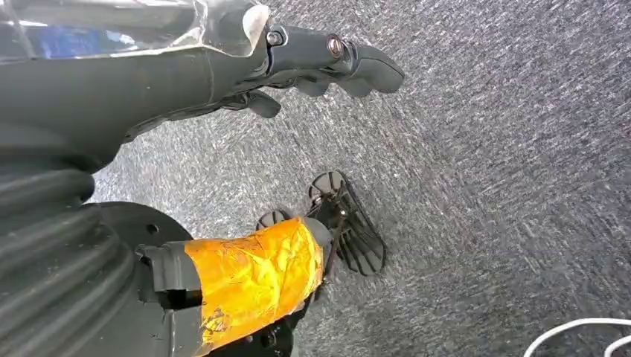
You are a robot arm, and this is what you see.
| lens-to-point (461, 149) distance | 23.5 inches |
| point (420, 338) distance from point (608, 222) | 15.3 inches |
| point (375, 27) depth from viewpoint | 26.6 inches |
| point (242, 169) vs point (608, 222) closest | Point (608, 222) |
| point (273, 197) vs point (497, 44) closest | Point (497, 44) |
